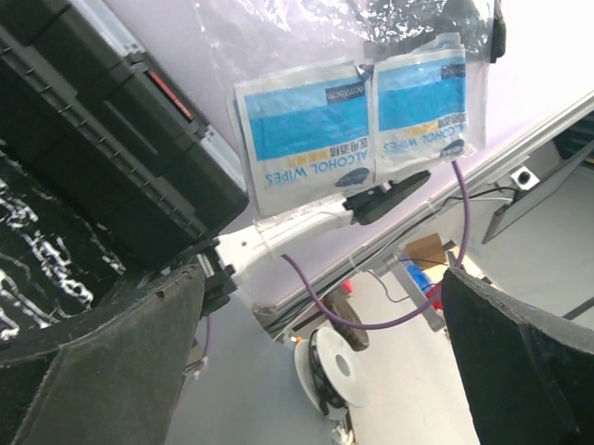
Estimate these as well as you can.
viewer distance to pixel <121, 69>: 555 millimeters
depth separation pixel <136, 306> to pixel <19, 275>: 366 millimeters
pixel <58, 182> distance to camera: 610 millimeters
estimated depth of pixel <256, 355>: 794 millimeters
pixel <10, 355> depth estimate: 70 millimeters
lens-to-pixel <67, 172> distance: 599 millimeters
Euclidean distance pixel <136, 306> to pixel <67, 172>: 582 millimeters
distance between pixel <10, 355> and pixel <256, 355>: 763 millimeters
